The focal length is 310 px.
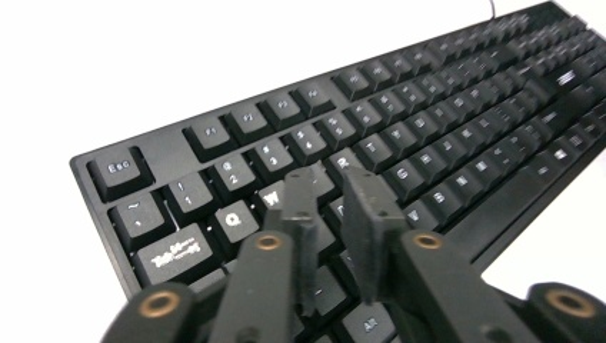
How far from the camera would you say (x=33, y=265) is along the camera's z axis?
4.46 inches

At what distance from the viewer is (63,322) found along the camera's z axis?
0.107m

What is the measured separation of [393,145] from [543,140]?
10.7cm

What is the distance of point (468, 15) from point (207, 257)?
0.319m

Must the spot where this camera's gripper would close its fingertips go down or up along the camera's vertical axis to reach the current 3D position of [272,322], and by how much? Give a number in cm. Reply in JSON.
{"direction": "down", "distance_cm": 1.6}

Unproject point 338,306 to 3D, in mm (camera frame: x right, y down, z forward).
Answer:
(13, 49, 113)

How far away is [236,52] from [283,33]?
1.61 inches

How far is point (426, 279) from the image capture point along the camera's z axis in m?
0.056

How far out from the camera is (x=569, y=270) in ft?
0.551

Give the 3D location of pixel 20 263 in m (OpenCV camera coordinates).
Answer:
(-0.103, 0.034, 0.113)

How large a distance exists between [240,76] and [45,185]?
0.110 metres

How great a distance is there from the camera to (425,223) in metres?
0.136

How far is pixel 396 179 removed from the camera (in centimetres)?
14.6

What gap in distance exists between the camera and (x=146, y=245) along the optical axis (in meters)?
0.110

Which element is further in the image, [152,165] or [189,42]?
[189,42]

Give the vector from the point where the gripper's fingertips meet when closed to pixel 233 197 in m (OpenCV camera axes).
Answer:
(-0.037, 0.003, 0.011)

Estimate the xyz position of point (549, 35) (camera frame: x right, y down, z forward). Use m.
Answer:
(0.210, -0.117, 0.262)

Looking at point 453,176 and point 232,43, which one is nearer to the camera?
point 453,176

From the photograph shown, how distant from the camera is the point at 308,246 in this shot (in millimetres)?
76

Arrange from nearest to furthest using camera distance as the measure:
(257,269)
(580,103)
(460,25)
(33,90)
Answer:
(257,269) < (33,90) < (580,103) < (460,25)

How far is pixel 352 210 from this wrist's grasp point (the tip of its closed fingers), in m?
0.024

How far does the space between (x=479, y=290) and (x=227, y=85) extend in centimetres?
16.3

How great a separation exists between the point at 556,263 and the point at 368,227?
158mm

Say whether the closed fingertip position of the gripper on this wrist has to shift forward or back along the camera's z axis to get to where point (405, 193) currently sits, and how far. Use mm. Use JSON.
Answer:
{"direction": "forward", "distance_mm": 31}

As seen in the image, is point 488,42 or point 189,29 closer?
point 189,29

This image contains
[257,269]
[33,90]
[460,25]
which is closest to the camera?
[257,269]

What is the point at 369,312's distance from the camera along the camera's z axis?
4.50 inches
